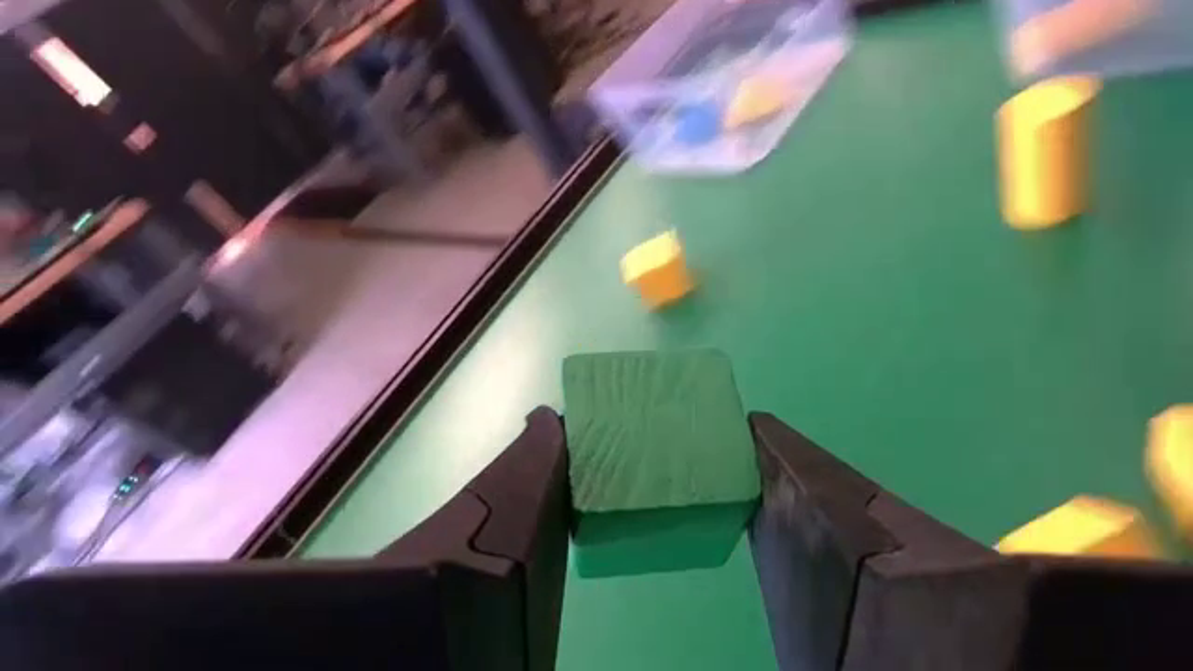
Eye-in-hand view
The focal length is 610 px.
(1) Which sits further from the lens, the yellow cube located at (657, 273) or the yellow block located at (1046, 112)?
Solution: The yellow cube is farther.
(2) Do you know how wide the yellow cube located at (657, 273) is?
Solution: About 36 millimetres across.
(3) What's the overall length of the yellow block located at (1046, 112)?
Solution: I'd guess 67 millimetres.
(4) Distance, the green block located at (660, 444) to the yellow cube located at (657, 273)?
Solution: Best guess: 292 millimetres.
